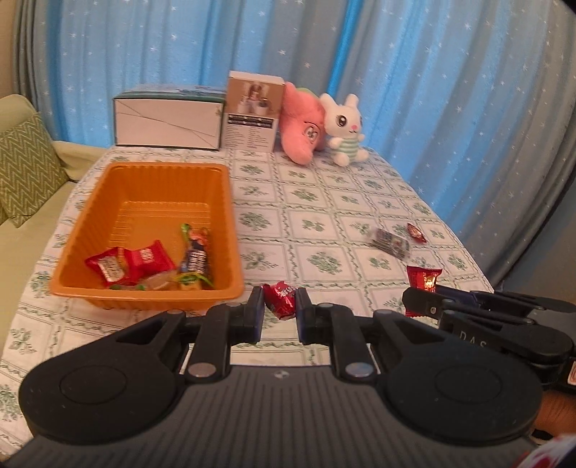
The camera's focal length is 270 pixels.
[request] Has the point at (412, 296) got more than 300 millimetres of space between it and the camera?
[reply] Nope.
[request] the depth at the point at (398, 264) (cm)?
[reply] 42.9 centimetres.
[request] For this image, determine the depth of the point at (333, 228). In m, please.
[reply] 0.471 metres.
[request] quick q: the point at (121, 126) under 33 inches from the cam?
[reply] Yep.
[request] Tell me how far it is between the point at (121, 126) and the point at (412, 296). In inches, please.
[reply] 26.3 inches.
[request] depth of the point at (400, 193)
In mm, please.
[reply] 638 millimetres.
